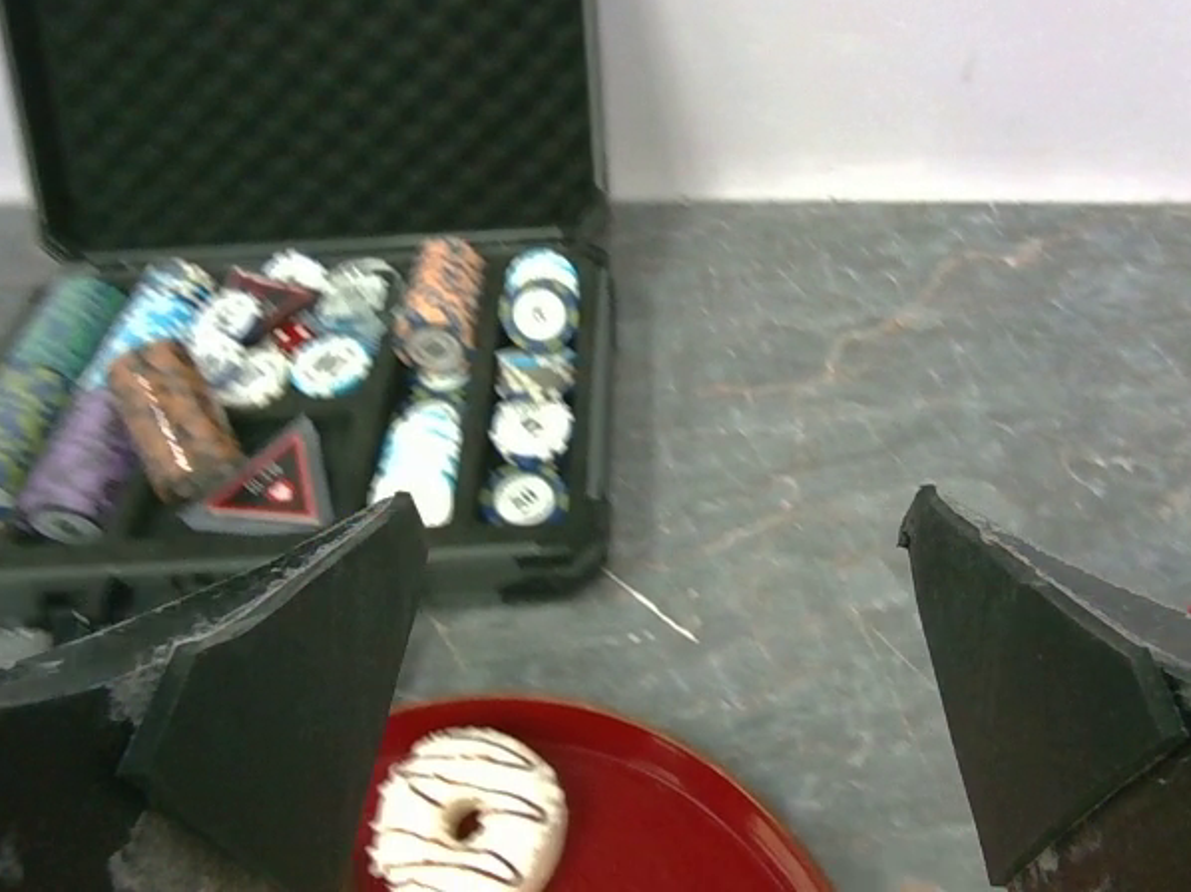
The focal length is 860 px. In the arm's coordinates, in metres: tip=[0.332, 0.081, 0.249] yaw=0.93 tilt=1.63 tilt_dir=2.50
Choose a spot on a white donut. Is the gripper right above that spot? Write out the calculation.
White donut: at (469, 823)
Going straight down, the gripper lands at: (699, 884)
Error right in the picture ~ -0.087 m
Error up in the picture ~ 0.018 m
Picture right, in the arm's axes = (cos(yaw), sin(yaw)) = (cos(0.93), sin(0.93)) = (0.598, 0.802)
Picture up, in the arm's axes = (-sin(yaw), cos(yaw)) = (-0.802, 0.598)
Move = error right * picture right + error up * picture up = -0.087 * (0.598, 0.802) + 0.018 * (-0.802, 0.598) = (-0.066, -0.059) m
Goal = tip + move = (0.332, 0.081) + (-0.066, -0.059) = (0.266, 0.022) m
Distance to move = sqrt((-0.066)**2 + (-0.059)**2) = 0.089 m
Lined up (within 0.02 m)? 0.089 >= 0.02, so no
